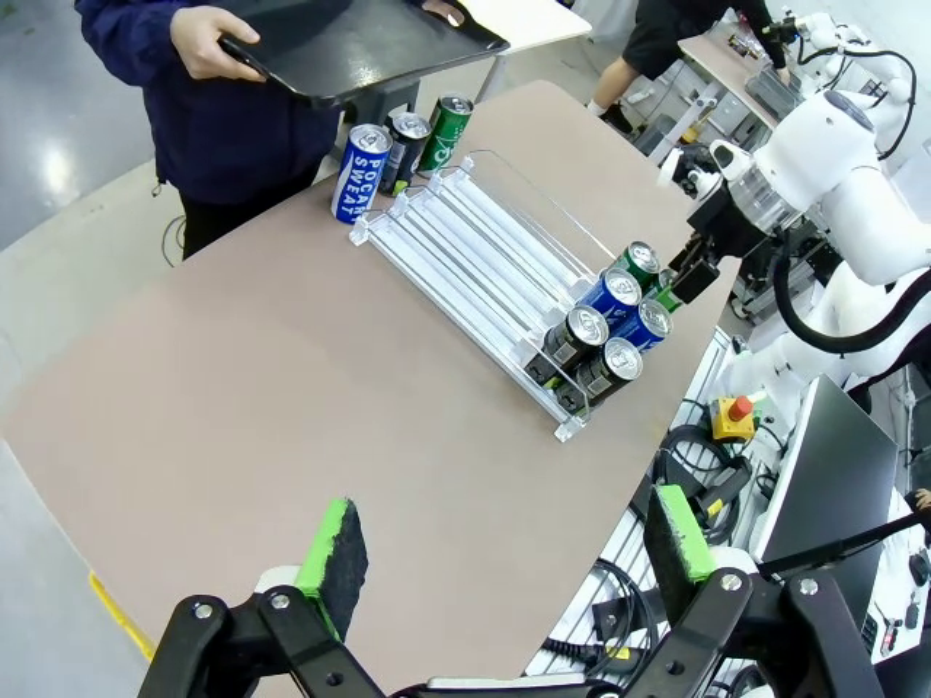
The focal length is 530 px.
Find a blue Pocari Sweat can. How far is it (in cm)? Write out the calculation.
Location: (616, 291)
Edge pixels: (597, 283), (633, 310)
Apparent span = √((633 - 597)² + (310 - 283)²) = 45 px
True span ≈ 5.3 cm
Distance from the camera = focal length × true span / apparent span = 530 × 5.3 / 45 = 62.4 cm
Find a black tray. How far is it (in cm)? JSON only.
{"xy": [328, 50], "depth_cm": 55.4}
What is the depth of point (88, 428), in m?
0.439
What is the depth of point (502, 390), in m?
0.641
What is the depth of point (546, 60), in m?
2.934
